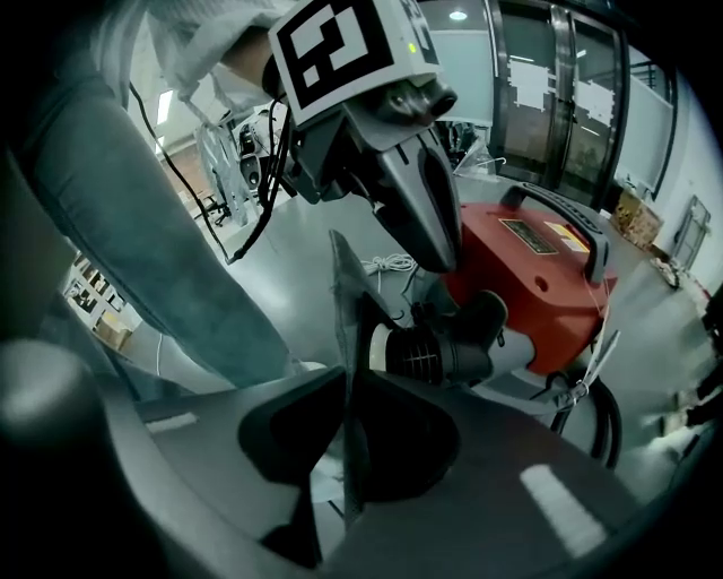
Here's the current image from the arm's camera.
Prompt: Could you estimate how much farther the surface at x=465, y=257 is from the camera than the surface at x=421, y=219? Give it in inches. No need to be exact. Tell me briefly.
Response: Roughly 1 in farther from the camera.

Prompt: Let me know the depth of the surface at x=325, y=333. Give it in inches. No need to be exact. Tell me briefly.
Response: Close to 24 in.

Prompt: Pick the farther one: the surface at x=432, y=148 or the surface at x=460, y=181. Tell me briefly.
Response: The surface at x=460, y=181, it's more distant.

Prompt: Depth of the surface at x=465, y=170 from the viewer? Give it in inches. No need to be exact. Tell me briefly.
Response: About 64 in from the camera.

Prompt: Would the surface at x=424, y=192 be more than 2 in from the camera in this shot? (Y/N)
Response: Y

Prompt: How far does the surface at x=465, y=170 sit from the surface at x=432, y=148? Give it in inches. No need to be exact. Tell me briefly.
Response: I'd say 91 in.

